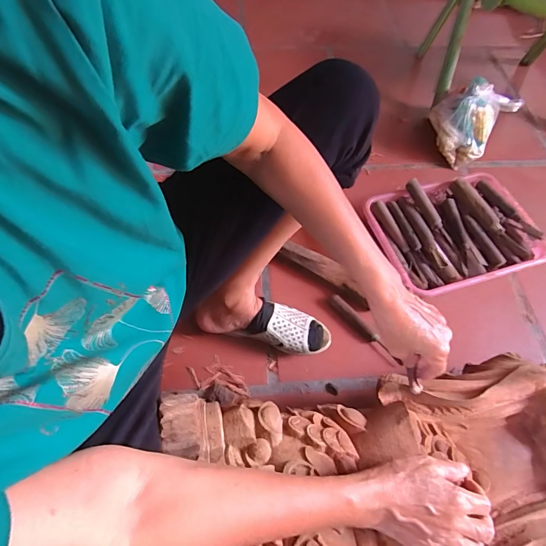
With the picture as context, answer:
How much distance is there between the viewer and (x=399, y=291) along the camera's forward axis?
40.9 centimetres

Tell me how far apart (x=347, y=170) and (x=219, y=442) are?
13.81 inches

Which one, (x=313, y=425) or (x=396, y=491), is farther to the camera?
(x=313, y=425)

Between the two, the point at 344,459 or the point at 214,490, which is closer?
the point at 214,490

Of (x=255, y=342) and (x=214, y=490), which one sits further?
(x=255, y=342)

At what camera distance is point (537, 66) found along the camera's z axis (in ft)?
3.851

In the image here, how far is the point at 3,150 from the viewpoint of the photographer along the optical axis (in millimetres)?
165

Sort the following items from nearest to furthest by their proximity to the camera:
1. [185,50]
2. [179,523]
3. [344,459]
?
[185,50], [179,523], [344,459]

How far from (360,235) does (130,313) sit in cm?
24.5

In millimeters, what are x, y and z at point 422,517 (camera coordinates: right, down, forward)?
(143, 234, 352)

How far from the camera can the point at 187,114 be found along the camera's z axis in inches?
8.81

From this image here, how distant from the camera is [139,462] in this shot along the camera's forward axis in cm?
28.4

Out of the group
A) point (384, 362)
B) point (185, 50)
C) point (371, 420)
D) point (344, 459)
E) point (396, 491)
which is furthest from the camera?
point (384, 362)

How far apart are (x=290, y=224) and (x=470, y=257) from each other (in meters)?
0.411

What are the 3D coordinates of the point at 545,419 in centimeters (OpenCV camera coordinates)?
(35.3, 18.9, 47.6)

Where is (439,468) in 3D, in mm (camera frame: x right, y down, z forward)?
(174, 204, 385)

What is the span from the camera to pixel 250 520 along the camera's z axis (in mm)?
290

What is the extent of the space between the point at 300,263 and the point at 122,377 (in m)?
0.469

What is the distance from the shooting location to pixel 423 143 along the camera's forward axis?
961mm

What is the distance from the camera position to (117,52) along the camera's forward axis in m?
0.161

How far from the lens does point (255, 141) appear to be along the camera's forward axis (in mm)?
337

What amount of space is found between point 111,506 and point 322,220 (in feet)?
0.990

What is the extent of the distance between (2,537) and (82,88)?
23.0cm
